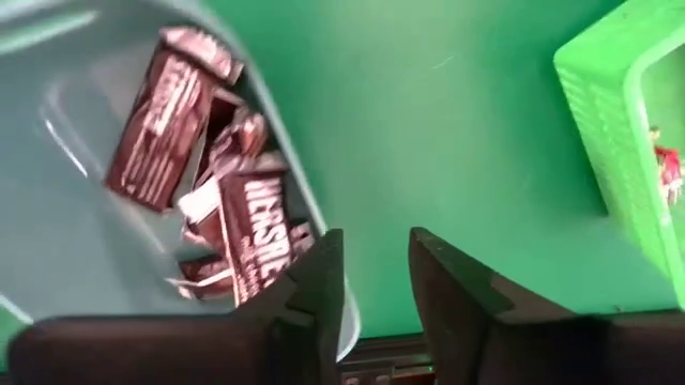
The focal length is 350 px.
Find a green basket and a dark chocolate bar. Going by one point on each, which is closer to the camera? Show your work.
Green basket: pixel (619, 64), depth: about 11.3 cm
Dark chocolate bar: pixel (167, 121), depth: about 13.8 cm
Comparison: 11.3 < 13.8
Closer to the camera: green basket
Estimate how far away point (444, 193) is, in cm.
18.6
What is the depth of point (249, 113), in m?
0.142
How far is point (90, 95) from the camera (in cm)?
14.0
